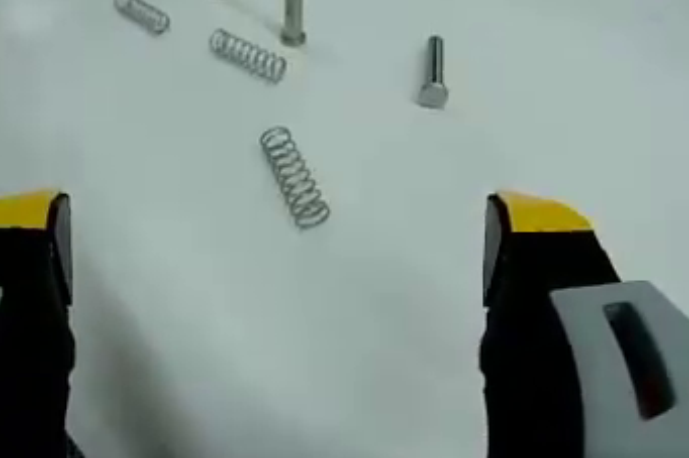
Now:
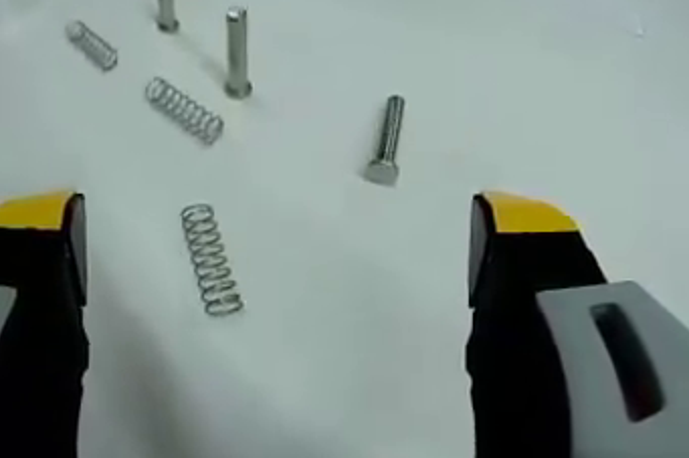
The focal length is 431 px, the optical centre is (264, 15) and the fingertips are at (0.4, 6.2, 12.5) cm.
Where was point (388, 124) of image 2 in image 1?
[434, 56]
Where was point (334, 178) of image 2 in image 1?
[391, 107]
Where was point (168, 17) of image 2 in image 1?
out of view
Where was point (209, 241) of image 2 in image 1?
[292, 158]
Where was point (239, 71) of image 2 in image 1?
[295, 21]
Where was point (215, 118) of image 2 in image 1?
[278, 59]
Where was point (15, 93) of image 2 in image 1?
[73, 58]
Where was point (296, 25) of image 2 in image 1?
out of view
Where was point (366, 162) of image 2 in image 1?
[418, 88]
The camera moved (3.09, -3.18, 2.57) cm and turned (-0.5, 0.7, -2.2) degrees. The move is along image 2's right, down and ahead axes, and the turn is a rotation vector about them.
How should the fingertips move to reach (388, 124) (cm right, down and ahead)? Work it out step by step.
In image 1: (434, 56)
Lens distortion: small
Corrected for the turn = (434, 56) rotated by (0.5, -0.7, 2.2) degrees = (426, 58)
Shift in y = 58 - 124 = -66 px
Pixels from centre = 58 - 15 = 43 px
Depth = (focal length * move down - pixels from centre * move ahead) / shift = (431 * (-3.18) - 43 * 2.57) / (-66) = (-1370.58 - 110.51) / (-66) = -1481.09 / (-66) = 22.4 cm
Right of the camera: about 6.8 cm
Down from the camera: about 6.0 cm
Offset = (right, down, depth) - fingertips = (6.8, 6.0, 22.4) - (0.4, 6.2, 12.5) = (6.4, -0.2, 9.9) cm
Would the fingertips close on that exact spot? no
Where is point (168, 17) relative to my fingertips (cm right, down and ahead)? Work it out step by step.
In image 1: out of view, so can't triangulate
Depth: about 30.9 cm
Right of the camera = (x - centre x) * depth / focal length = (168 - 264) * 30.9 / 431 = -6.9 cm
Down from the camera = (y - centre y) * depth / focal length = (17 - 15) * 30.9 / 431 = 0.1 cm
Offset = (right, down, depth) - fingertips = (-6.9, 0.1, 30.9) - (0.4, 6.2, 12.5) = (-7.3, -6.1, 18.4) cm
Would the fingertips close on that exact spot? no
